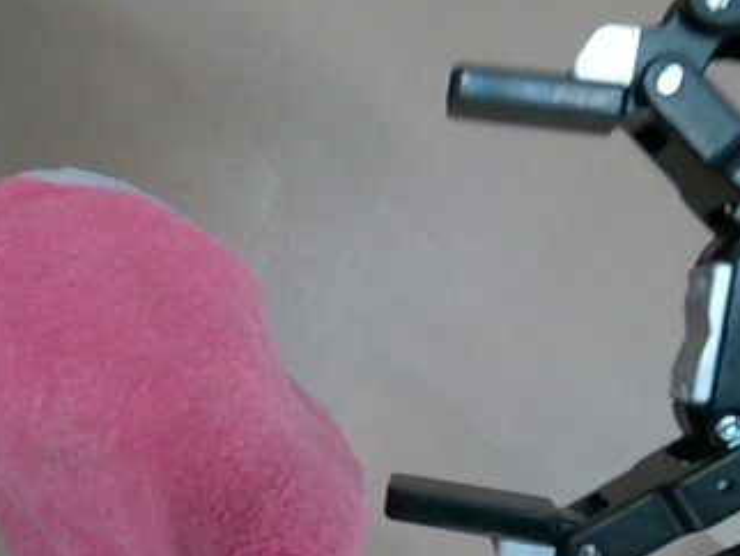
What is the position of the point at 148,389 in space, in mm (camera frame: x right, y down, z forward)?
(-43, 22, 168)

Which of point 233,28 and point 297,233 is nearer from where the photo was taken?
point 233,28

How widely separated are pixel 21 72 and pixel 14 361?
1.027 ft

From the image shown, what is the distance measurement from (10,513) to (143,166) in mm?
336

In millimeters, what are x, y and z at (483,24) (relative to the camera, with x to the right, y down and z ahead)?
(69, -157, 583)

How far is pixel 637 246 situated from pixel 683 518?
49.3 cm

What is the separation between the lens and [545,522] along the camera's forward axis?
0.725 ft

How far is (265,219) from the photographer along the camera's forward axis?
531mm

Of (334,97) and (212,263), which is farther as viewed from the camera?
(334,97)

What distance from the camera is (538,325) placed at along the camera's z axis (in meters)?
0.656

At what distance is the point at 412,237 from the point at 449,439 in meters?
0.152

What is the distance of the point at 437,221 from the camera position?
0.595 meters

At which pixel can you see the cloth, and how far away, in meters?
(148,456), 0.158 meters

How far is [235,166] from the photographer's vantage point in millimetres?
516

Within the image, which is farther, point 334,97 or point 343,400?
point 343,400

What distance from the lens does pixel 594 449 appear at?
0.713 meters

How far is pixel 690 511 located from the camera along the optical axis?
0.712ft

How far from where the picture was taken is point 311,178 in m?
0.541
